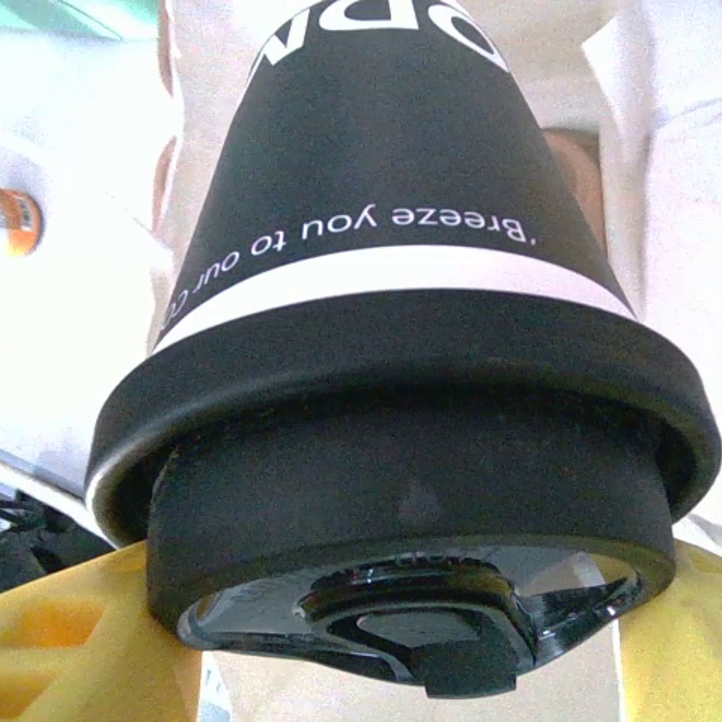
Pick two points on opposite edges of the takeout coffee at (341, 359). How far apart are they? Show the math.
True size ≈ 10.0 cm
Opposite edges: (218, 162), (534, 669)
Size in pixels = √((534 − 218)² + (669 − 162)²) = 597 px
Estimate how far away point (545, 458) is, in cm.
6.1
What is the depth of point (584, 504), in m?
0.06
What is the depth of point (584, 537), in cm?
5.9
